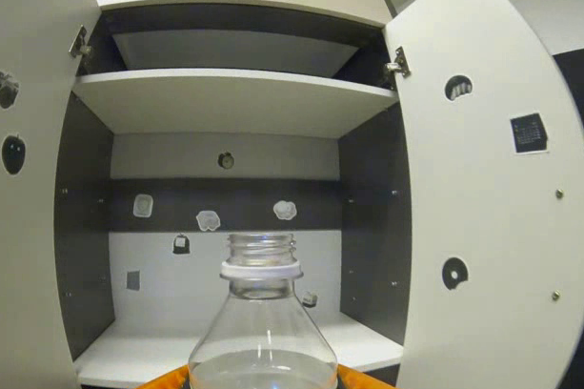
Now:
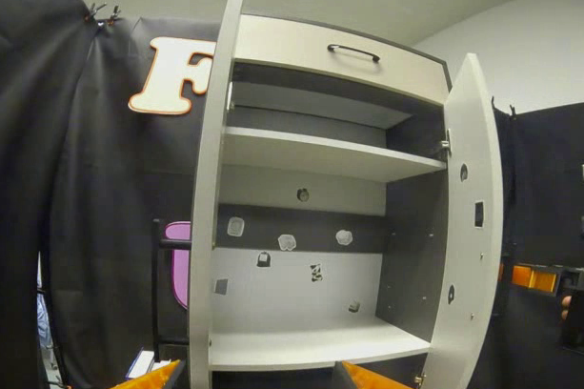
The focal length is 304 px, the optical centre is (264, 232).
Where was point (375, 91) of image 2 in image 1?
[287, 14]
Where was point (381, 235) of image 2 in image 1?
[337, 205]
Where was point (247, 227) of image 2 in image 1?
[156, 205]
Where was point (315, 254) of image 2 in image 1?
[248, 233]
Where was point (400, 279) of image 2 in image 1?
[365, 261]
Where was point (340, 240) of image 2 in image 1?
[280, 214]
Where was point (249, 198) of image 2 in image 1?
[157, 170]
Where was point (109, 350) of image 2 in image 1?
hidden
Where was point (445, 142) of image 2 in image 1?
[393, 64]
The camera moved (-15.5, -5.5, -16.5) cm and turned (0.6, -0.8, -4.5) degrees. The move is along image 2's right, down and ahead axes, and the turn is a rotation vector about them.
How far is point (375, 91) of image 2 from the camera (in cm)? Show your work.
Same point in image 1: (287, 14)
Lens distortion: too large to triangulate
Depth ≈ 53.8 cm
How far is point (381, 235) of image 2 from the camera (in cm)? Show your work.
Same point in image 1: (337, 205)
Lens distortion: too large to triangulate
Depth ≈ 79.8 cm
